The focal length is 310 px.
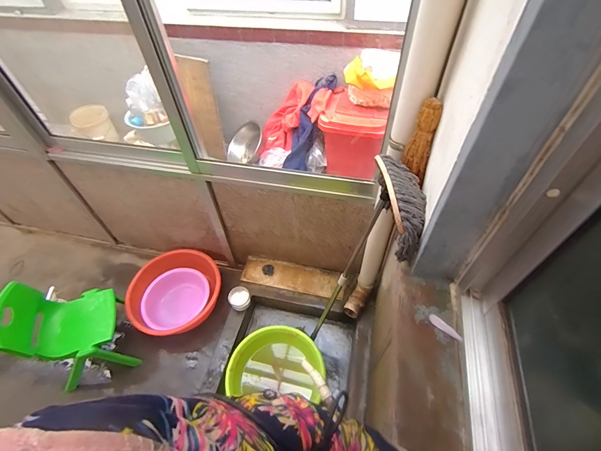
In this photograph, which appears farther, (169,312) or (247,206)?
(169,312)

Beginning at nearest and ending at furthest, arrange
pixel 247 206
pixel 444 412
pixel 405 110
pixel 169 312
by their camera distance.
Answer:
pixel 444 412
pixel 405 110
pixel 247 206
pixel 169 312

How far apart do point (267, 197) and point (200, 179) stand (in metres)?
0.290

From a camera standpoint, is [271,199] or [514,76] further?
[271,199]

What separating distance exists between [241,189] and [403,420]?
973mm

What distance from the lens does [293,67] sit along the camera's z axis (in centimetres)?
193.0

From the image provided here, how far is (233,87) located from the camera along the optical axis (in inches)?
81.46

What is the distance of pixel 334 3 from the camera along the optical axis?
1632 millimetres

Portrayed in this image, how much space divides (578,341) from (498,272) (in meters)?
1.346

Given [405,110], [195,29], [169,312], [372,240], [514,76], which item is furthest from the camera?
[195,29]

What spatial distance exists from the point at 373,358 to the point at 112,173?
1436mm

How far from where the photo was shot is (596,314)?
1460 mm

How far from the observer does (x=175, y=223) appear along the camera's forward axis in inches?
64.34

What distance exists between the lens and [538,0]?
33.6 centimetres

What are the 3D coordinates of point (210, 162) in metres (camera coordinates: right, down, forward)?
(-0.350, -0.246, 1.218)

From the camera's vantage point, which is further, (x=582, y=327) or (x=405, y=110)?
(x=582, y=327)

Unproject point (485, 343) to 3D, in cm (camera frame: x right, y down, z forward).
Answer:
(36.6, 23.3, 62.0)

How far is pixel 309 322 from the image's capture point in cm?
164.3

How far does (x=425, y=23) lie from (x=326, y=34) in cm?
129.5

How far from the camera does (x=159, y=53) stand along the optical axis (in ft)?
3.045

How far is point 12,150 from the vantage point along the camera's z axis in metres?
1.396

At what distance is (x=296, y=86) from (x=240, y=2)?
0.527 m

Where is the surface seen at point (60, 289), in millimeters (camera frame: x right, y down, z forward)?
(-1357, 362, 1770)
